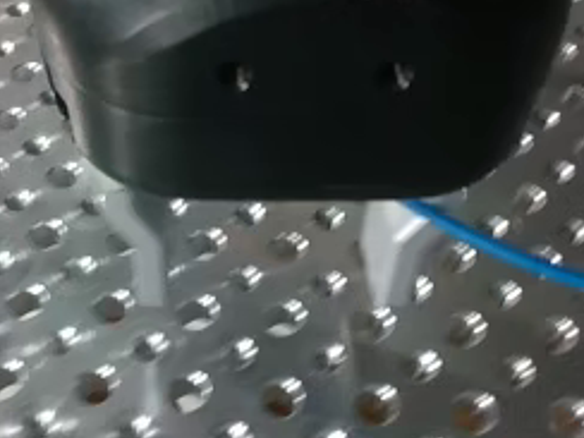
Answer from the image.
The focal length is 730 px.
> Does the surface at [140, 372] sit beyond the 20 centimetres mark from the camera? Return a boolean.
False
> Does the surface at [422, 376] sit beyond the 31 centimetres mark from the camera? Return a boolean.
False
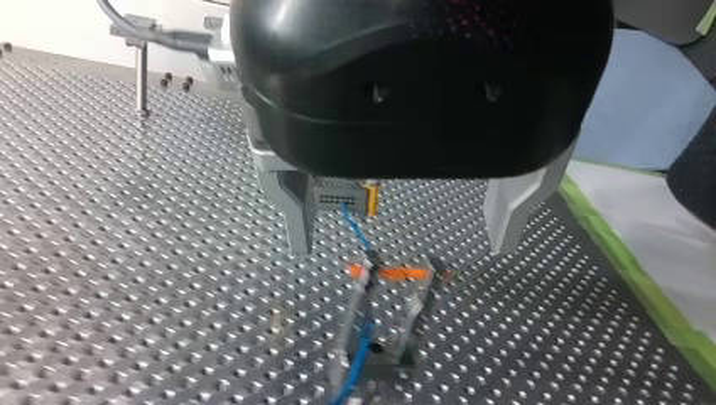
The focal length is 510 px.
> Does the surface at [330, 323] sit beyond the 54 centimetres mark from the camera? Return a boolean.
False
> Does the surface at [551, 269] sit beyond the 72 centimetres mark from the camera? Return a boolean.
False
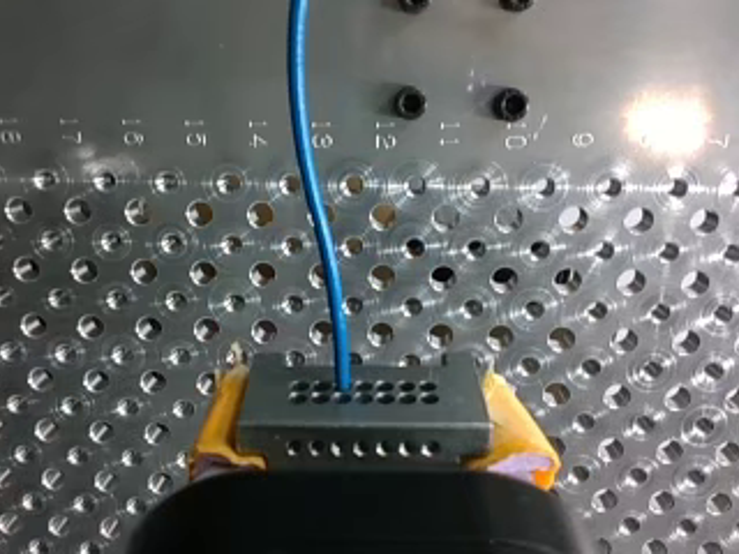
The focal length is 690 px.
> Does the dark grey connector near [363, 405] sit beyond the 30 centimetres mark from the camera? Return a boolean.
False
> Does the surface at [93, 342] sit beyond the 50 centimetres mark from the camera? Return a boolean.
False
